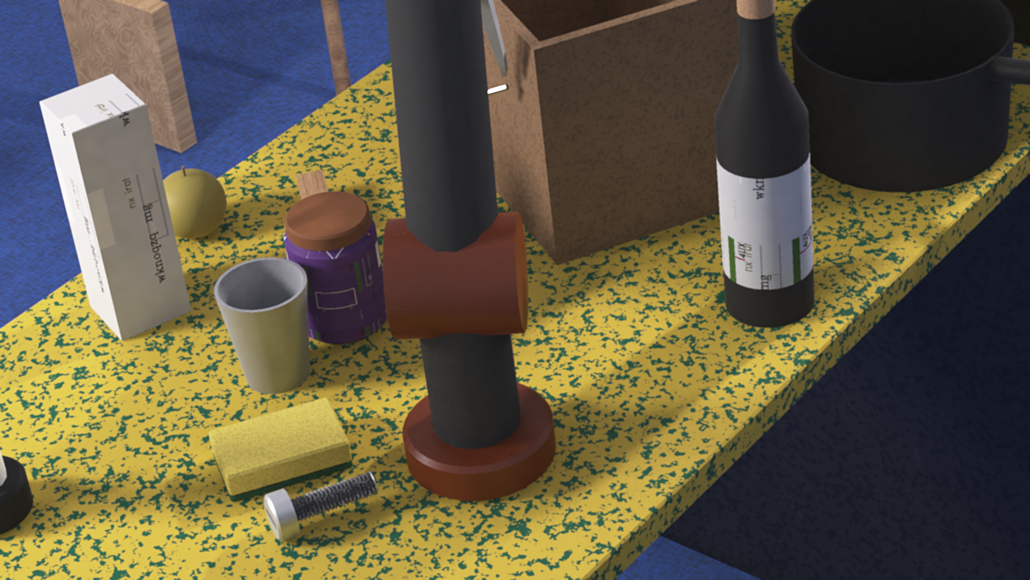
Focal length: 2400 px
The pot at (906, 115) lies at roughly 2.12 meters from the camera.
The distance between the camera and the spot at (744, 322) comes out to 2.03 meters.
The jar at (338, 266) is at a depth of 2.01 meters.
